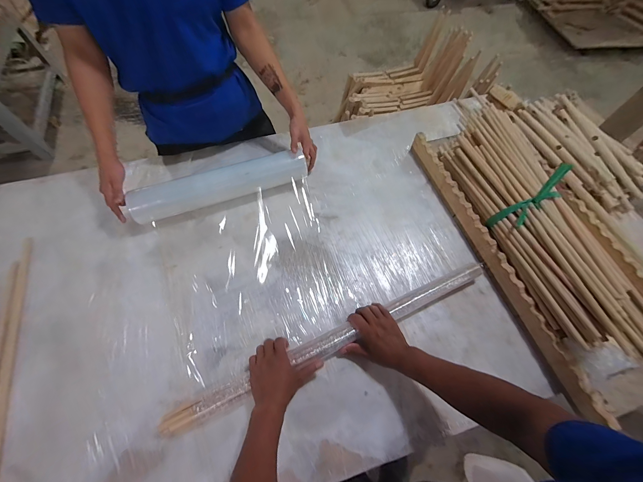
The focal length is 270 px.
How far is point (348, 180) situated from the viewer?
2.963ft

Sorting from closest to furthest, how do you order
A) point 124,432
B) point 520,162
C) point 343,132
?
point 124,432
point 520,162
point 343,132

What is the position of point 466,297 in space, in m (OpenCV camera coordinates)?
(0.390, 0.151, 0.736)

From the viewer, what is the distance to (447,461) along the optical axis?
1.14 metres

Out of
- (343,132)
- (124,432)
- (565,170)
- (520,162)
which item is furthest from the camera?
(343,132)

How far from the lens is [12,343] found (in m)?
0.64

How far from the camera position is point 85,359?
24.50 inches

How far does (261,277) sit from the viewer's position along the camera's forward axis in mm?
735

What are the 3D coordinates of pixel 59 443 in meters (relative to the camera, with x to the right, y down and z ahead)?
(-0.538, 0.416, 0.559)

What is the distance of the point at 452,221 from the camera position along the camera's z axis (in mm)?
834

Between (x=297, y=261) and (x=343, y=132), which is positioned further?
(x=343, y=132)

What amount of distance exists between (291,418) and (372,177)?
0.71 metres

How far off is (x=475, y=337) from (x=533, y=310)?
0.14m

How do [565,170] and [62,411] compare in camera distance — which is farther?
[565,170]

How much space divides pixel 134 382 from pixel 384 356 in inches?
21.89

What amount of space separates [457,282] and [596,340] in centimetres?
27.4

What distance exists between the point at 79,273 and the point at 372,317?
0.78 metres

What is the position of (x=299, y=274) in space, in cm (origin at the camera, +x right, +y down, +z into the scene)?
(-6.1, 9.2, 75.0)

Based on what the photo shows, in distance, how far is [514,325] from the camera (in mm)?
700

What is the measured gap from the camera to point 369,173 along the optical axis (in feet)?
2.99

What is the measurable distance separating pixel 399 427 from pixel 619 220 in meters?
0.89

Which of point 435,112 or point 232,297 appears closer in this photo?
point 232,297

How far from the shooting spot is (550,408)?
0.39 meters
